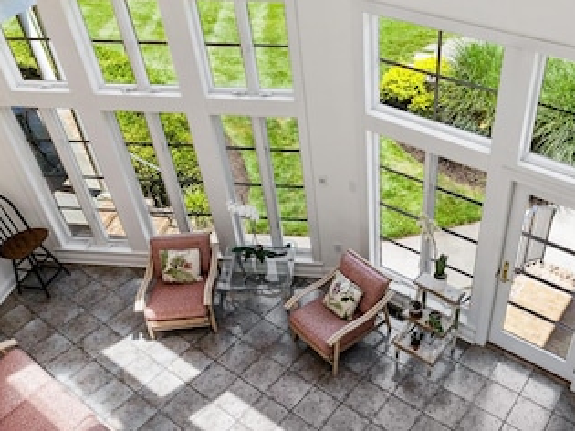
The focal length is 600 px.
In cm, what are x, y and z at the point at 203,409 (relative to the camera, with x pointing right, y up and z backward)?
(-75, -183, -583)

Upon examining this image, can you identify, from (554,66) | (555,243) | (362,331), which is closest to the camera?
(554,66)

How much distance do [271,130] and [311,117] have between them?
0.63 m

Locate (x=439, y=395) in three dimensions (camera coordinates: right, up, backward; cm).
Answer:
(148, -175, -563)

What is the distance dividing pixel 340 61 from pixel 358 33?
14.0 inches

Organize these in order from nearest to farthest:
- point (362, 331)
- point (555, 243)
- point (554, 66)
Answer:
point (554, 66) → point (555, 243) → point (362, 331)

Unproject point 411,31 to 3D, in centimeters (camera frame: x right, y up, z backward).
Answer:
(104, 153, -486)

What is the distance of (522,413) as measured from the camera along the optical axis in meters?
5.34

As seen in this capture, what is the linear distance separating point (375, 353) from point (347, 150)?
2120 millimetres

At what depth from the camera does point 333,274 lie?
20.5 feet

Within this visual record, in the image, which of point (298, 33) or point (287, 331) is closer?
point (298, 33)

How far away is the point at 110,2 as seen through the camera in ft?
18.7

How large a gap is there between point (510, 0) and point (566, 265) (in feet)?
8.03

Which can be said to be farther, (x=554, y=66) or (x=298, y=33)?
(x=298, y=33)

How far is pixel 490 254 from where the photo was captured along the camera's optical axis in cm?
535

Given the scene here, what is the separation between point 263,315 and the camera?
6.69 m

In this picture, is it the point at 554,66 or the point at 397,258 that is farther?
the point at 397,258

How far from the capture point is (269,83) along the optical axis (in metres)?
5.83

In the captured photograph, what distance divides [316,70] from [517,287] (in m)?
2.81

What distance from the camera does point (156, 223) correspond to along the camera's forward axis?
24.3ft

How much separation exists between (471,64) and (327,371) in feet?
10.8

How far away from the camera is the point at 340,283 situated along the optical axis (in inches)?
238

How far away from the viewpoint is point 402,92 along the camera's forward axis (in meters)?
5.22
